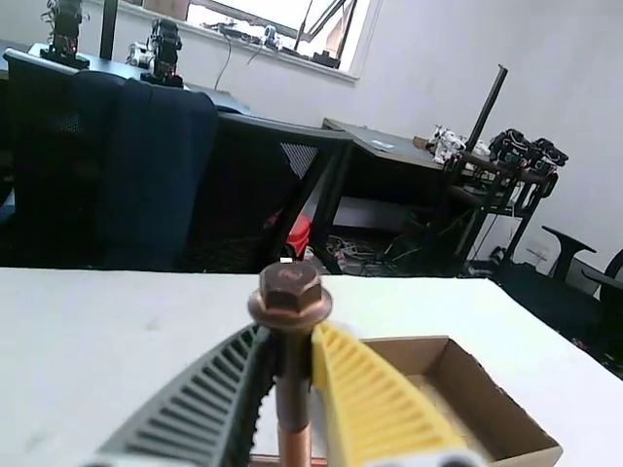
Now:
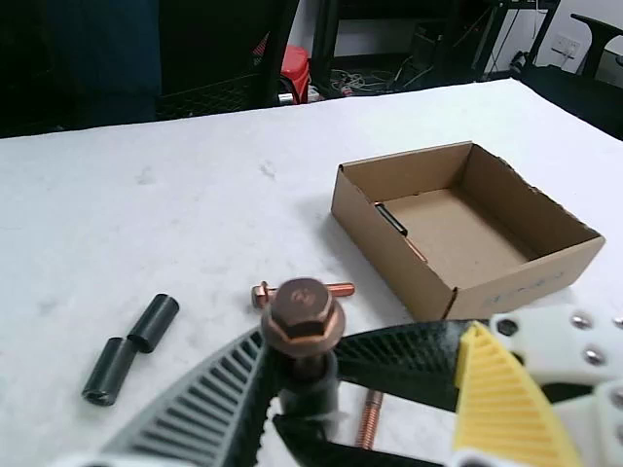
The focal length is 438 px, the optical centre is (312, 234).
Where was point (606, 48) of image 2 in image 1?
[575, 256]
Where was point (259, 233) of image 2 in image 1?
hidden
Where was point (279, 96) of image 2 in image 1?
[281, 259]
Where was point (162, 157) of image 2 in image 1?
[172, 306]
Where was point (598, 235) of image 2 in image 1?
[556, 444]
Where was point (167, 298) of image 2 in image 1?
hidden
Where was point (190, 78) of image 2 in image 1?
[207, 235]
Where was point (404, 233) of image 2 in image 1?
hidden
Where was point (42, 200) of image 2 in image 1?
[58, 332]
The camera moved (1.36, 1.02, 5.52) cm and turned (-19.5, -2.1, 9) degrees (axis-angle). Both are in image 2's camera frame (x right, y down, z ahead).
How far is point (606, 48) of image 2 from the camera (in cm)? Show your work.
Same point in image 1: (575, 256)
Lens distortion: small
With the camera's turn undone = (575, 256) rotated by (19.5, 2.1, -9) degrees = (602, 55)
Parallax in y = 55 - 48 = 7 px, too small to triangulate
Estimated depth: about 162.3 cm
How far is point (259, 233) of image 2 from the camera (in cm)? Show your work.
Same point in image 1: hidden, so can't triangulate
Estimated depth: about 36.2 cm
